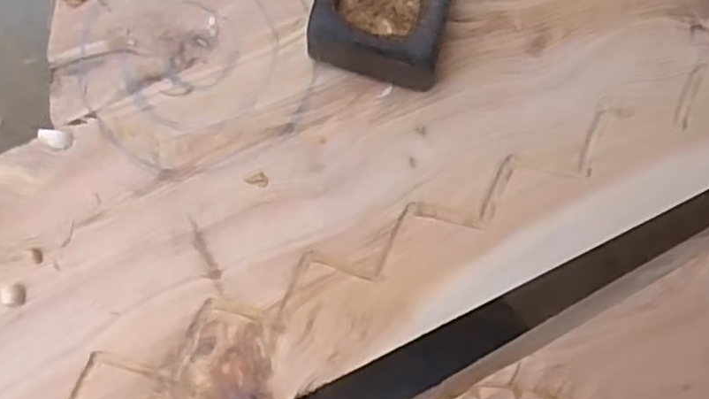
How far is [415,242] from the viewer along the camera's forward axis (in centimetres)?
26.1

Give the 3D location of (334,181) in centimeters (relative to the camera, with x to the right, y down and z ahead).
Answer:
(-0.7, -0.6, 26.5)

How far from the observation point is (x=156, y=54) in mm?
275

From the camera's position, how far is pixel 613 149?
270mm

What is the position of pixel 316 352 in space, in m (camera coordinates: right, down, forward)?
(-0.013, 0.056, 0.252)

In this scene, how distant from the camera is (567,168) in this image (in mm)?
269

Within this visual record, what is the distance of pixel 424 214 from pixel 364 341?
0.053 meters

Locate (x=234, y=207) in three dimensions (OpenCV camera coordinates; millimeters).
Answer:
(-44, 4, 263)

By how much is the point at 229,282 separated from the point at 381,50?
10.0 centimetres

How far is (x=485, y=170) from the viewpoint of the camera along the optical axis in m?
0.269

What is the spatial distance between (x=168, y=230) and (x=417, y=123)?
0.336ft

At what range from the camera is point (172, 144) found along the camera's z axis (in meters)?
0.269

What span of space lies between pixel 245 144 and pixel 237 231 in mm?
33

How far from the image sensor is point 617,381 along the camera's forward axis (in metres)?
0.251

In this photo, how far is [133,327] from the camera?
25.3 cm

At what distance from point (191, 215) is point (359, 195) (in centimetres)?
6.3

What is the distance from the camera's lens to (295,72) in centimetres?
27.5

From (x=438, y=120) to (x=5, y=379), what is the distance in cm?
18.5
